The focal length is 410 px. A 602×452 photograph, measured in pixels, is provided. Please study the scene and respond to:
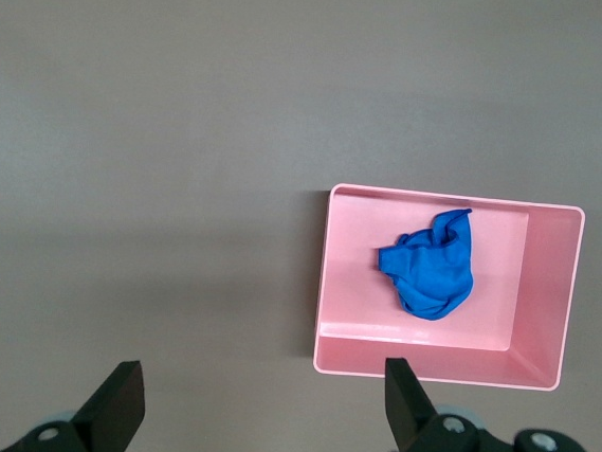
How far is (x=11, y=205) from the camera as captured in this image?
589mm

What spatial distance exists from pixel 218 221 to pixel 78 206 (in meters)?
0.207

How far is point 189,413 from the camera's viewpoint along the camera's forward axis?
24.89 inches

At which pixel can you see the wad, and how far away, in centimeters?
[432,265], 57.2 centimeters

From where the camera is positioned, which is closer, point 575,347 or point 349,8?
point 349,8

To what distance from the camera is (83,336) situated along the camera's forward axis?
613 mm

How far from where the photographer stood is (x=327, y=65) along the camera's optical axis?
23.01 inches

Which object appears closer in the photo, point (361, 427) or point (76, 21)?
point (76, 21)

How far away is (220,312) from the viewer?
0.617 meters

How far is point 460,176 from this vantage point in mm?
609

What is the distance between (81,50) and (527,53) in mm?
644

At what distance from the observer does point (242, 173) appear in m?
0.596

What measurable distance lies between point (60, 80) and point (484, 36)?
615mm

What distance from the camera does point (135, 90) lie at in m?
0.578

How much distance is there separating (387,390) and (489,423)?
0.624 m

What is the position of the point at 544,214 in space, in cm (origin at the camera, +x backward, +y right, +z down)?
(-58.4, 34.5, -1.7)

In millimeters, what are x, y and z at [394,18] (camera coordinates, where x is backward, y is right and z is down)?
(-581, 133, -298)

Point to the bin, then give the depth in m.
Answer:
(426, 357), 0.594 m
